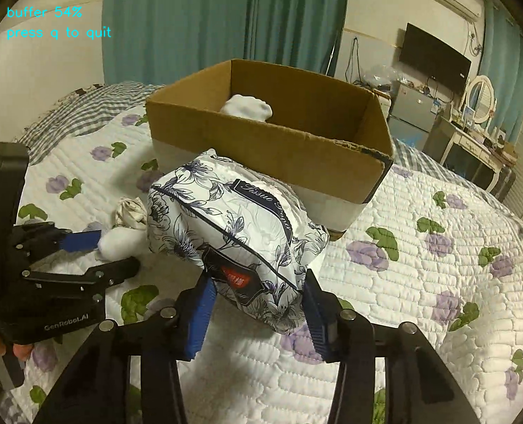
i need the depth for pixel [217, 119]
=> 14.2 cm
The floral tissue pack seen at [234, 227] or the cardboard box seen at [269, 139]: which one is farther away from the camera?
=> the cardboard box
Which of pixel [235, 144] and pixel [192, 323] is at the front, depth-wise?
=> pixel [192, 323]
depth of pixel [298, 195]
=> 17.2 cm
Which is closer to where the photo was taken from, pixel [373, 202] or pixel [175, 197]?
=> pixel [175, 197]
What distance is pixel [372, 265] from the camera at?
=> 19.0 cm
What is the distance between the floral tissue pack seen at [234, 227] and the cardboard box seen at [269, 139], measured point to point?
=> 7.3 cm
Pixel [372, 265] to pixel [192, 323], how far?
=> 18.1 cm
